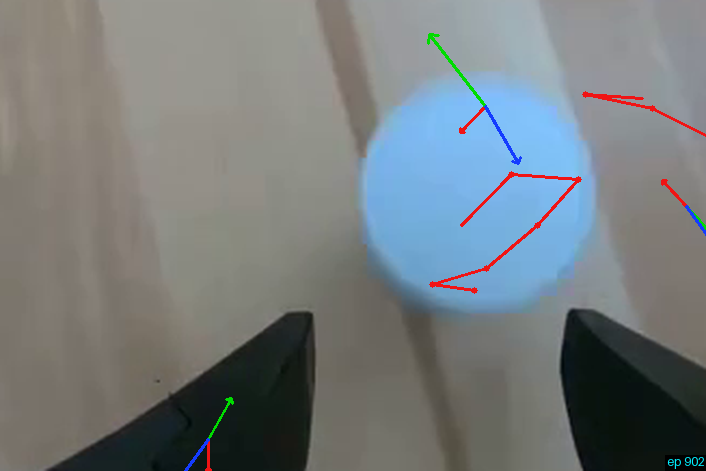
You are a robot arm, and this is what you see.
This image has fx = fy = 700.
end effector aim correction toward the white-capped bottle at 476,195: 0.0 in to the right; 1.2 in up.
